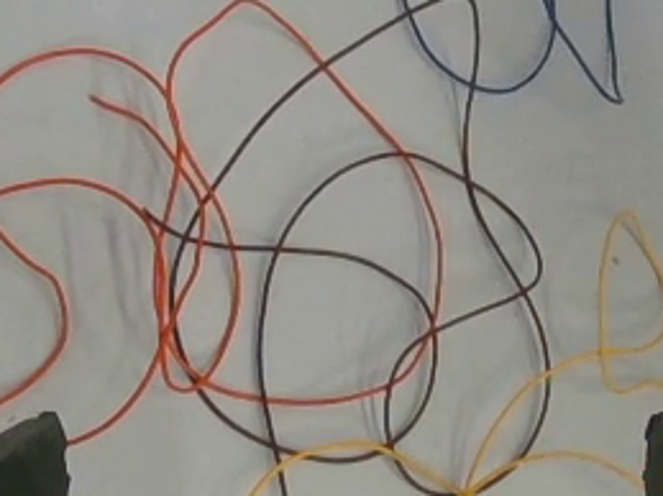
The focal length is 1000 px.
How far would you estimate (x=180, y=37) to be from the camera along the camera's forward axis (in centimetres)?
37.6

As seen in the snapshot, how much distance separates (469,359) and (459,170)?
7.8 cm

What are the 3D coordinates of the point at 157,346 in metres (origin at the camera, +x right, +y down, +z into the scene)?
(-0.059, 0.034, 0.344)

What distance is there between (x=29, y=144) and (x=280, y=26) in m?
0.108

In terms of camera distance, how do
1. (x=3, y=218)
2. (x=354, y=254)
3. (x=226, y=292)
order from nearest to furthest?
1. (x=3, y=218)
2. (x=226, y=292)
3. (x=354, y=254)

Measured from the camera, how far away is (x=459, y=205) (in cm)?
40.6

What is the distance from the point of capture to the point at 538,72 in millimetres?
438

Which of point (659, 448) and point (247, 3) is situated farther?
point (247, 3)

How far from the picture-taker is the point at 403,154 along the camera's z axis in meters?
0.396

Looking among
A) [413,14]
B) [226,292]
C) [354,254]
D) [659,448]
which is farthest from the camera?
[413,14]

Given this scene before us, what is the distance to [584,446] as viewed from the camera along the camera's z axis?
1.318 ft

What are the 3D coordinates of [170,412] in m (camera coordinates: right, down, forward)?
(-0.055, 0.057, 0.341)

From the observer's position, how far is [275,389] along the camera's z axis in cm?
35.7

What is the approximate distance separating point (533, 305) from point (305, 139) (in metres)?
0.115

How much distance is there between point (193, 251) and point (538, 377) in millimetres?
148

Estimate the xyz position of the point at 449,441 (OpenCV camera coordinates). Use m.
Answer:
(0.045, 0.074, 0.379)

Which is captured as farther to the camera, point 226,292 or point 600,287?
point 600,287

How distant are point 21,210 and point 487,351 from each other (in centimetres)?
18.3

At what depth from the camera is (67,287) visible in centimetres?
33.8

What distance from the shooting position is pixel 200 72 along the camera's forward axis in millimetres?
376

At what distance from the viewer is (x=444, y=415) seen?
0.381m

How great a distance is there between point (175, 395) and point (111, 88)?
0.111 metres

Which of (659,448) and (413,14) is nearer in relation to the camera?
(659,448)
